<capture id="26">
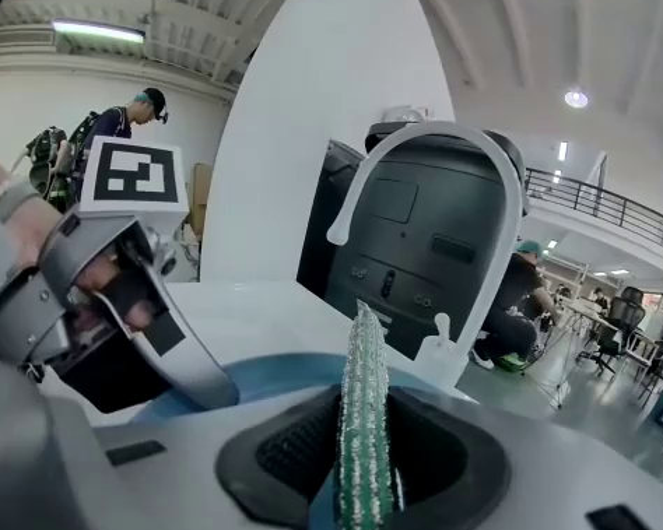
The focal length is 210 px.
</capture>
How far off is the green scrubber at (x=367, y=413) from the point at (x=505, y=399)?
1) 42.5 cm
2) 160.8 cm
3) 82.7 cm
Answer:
2
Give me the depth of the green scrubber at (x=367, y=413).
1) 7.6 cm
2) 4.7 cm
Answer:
1
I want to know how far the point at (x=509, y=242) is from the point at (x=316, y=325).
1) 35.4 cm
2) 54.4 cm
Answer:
1
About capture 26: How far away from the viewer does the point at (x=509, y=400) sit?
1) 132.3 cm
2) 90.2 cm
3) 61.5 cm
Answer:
2
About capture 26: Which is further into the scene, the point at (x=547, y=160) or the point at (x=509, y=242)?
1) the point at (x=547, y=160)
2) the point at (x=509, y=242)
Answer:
1
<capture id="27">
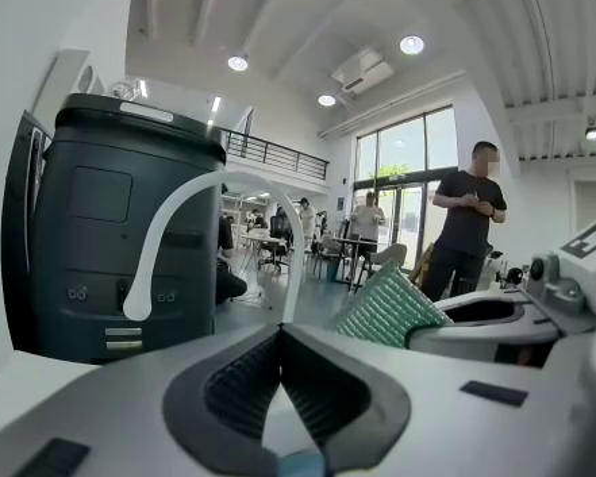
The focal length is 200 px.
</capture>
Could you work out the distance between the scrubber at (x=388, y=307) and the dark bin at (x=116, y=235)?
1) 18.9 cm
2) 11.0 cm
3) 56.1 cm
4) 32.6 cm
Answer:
3
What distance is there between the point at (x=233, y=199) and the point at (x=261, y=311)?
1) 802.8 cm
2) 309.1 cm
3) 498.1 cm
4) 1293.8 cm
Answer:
3
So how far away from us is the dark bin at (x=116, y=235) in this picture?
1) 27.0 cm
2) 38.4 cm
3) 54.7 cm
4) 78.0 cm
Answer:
2
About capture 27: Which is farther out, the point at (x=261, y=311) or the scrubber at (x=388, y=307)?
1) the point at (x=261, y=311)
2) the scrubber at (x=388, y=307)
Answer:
1
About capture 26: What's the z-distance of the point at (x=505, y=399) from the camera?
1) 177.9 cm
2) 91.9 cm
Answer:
2
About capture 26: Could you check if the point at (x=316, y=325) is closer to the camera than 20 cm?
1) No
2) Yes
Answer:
1
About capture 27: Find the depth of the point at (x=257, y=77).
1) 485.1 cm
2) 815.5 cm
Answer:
1
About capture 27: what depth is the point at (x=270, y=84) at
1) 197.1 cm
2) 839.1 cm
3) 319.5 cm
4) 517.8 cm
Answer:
4
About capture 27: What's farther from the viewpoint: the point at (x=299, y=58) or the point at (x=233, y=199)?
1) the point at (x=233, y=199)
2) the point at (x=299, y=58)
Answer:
1
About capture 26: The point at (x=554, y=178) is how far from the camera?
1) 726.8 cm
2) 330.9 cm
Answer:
2
